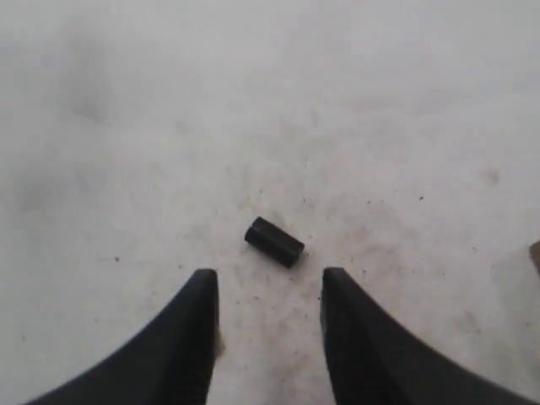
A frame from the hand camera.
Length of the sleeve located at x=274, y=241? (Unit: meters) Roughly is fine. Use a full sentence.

The real-world length of the sleeve located at x=274, y=241 comes to approximately 0.04 meters.

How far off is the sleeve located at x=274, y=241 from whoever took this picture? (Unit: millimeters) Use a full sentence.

The sleeve located at x=274, y=241 has a depth from the camera of 260 millimeters.

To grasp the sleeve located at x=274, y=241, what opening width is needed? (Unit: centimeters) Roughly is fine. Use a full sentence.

A gripper closing on the sleeve located at x=274, y=241 needs an opening of about 2 centimeters.

